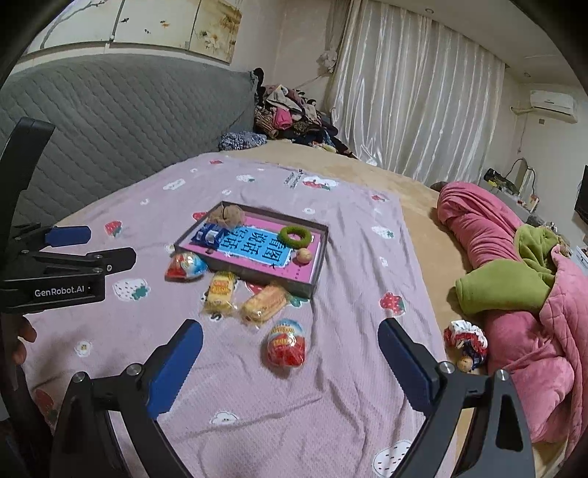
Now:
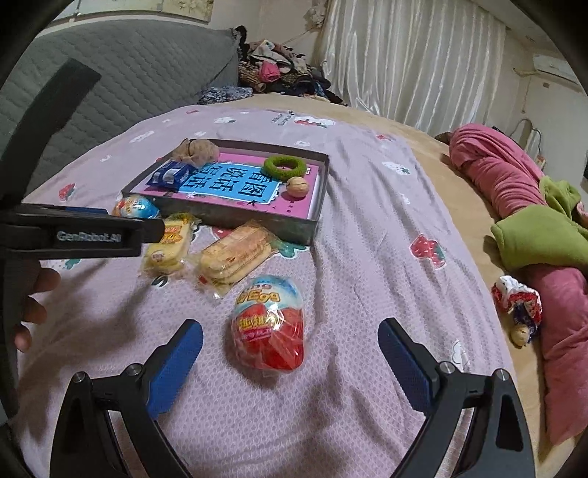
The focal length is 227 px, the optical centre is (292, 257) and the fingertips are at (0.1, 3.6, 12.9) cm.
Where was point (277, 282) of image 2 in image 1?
[292, 323]
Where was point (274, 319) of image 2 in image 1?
[291, 341]
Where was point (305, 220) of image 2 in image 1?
[308, 284]
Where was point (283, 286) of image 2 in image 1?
[295, 325]
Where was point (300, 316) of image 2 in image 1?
[303, 341]
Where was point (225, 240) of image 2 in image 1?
[259, 295]
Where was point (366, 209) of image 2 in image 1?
[351, 273]
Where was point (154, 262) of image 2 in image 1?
[214, 305]
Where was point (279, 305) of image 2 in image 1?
[294, 334]
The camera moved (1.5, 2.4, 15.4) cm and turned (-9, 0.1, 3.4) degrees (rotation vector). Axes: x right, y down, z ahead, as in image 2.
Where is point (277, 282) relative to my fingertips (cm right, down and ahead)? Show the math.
Match in image 1: (292, 323)
Lens distortion: too large to triangulate
Estimated depth: about 16.2 cm
Right of the camera = (x - centre x) * depth / focal length = (277 - 292) * 16.2 / 227 = -1.1 cm
Down from the camera = (y - centre y) * depth / focal length = (282 - 257) * 16.2 / 227 = 1.8 cm
From the fingertips = (right, down, depth) - fingertips = (-1.1, 1.8, 16.2) - (0.1, 3.6, 12.9) = (-1.2, -1.8, 3.3) cm
Would the fingertips close on that exact spot? no
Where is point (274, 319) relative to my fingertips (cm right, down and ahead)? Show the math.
Match in image 1: (291, 341)
Lens distortion: too large to triangulate
Estimated depth: about 13.6 cm
Right of the camera: about -1.1 cm
Down from the camera: about 3.9 cm
From the fingertips = (right, down, depth) - fingertips = (-1.1, 3.9, 13.6) - (0.1, 3.6, 12.9) = (-1.2, 0.3, 0.7) cm
Would the fingertips close on that exact spot? maybe
